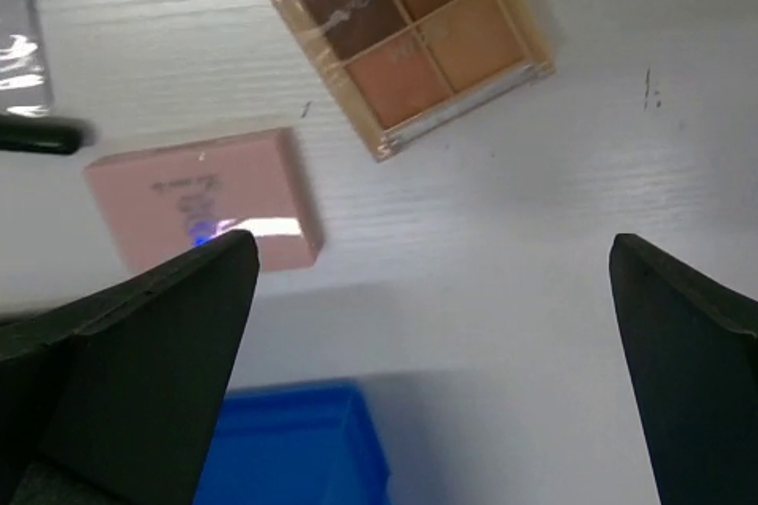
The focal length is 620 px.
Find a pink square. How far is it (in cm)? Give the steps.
Pixel: (172, 197)
Endpoints: (109, 227), (305, 195)
Size in pixels = √((305 - 109)² + (227 - 195)²) = 199 px
Physical size ≈ 7.5 cm
Distance from the camera = focal length · physical size / size in pixels = 620 · 7.5 / 199 = 23.4 cm
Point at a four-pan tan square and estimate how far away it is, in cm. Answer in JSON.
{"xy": [411, 18], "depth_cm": 19.5}
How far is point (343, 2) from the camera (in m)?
0.194
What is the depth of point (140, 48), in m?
0.210
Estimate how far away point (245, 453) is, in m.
0.243
